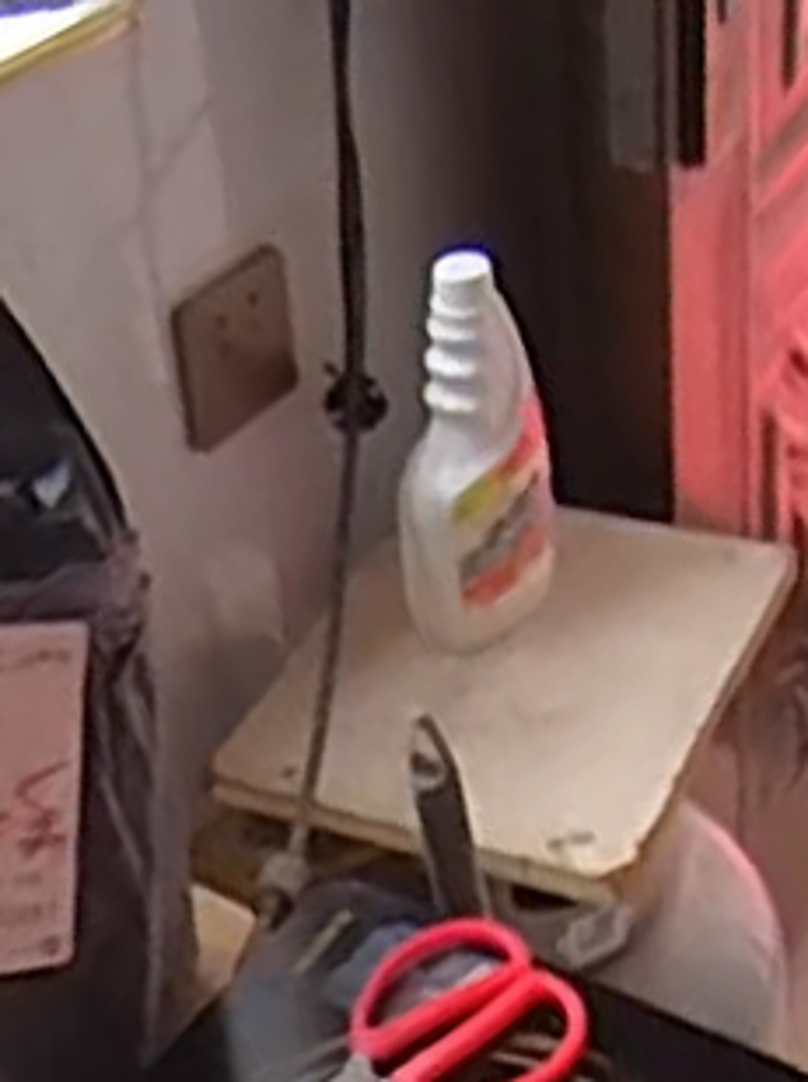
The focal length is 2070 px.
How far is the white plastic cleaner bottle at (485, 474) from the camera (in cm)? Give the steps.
Edge pixels: (476, 248), (476, 649)
Physical span ≈ 20.8 cm
Span in the image = 649 - 248 = 401 px
Distance from the camera = focal length · physical span / span in the image = 2070 · 20.8 / 401 = 107.4 cm
